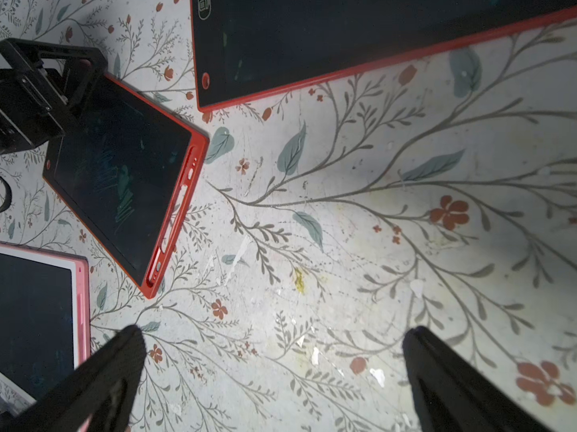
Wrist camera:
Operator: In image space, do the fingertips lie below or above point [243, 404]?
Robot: above
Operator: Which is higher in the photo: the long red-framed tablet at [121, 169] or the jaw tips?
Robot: the long red-framed tablet at [121, 169]
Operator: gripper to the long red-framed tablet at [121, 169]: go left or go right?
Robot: left
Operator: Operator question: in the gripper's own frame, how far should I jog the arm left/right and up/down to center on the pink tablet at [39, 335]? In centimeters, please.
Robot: left 29.6 centimetres, then down 21.0 centimetres
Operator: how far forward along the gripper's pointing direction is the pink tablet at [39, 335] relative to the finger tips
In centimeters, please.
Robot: 15.4 centimetres
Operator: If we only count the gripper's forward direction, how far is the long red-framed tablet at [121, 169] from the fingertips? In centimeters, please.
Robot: 16.3 centimetres
